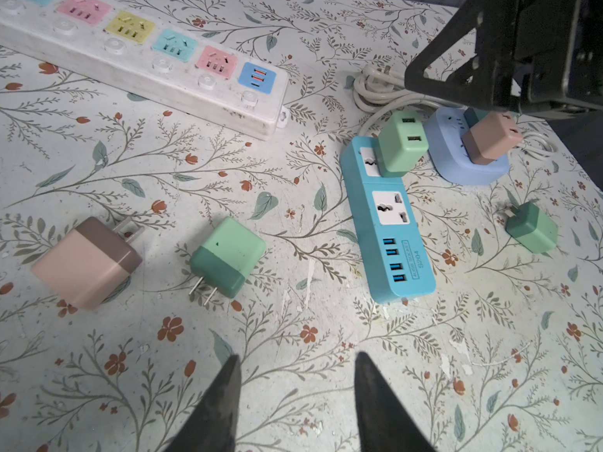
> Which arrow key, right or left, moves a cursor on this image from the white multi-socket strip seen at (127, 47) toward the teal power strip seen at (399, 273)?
right
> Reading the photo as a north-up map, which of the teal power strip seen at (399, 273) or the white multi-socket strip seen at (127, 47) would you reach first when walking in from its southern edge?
the teal power strip
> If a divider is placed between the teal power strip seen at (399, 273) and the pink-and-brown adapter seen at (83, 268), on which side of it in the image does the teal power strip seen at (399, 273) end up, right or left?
right
